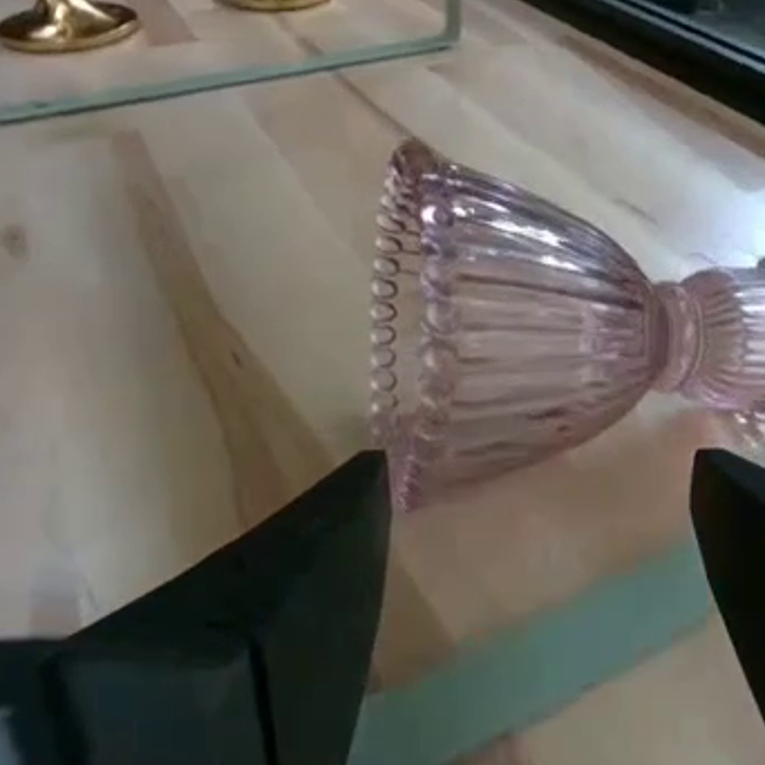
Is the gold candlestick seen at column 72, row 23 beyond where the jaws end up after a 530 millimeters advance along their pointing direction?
no
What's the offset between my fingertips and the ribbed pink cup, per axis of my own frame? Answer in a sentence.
The fingertips need to go 4 millimeters left, 16 millimeters up and 26 millimeters forward.
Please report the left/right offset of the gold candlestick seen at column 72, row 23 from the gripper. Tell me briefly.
Close to 218 millimeters left.
